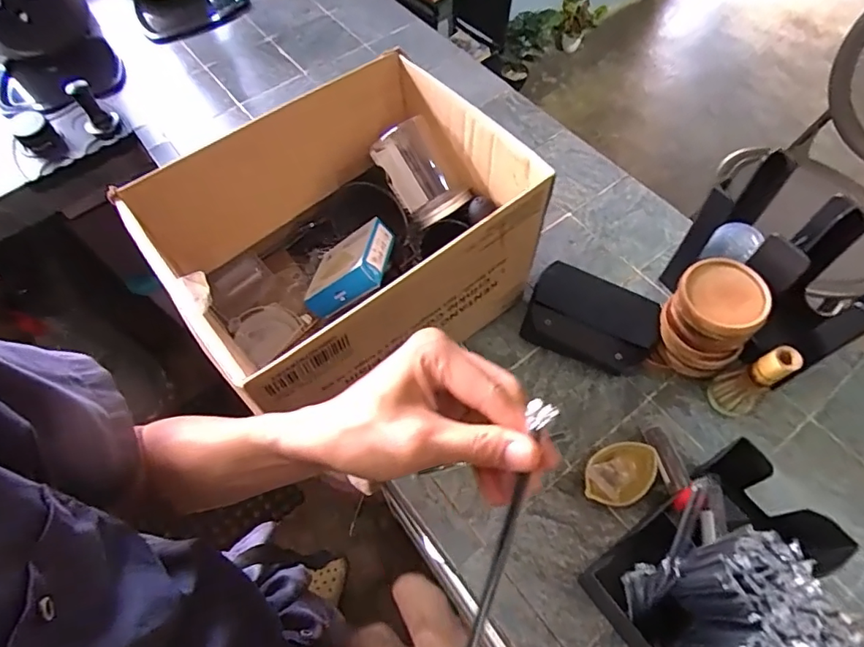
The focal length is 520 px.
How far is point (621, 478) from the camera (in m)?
0.616
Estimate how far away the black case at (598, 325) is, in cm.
73.5
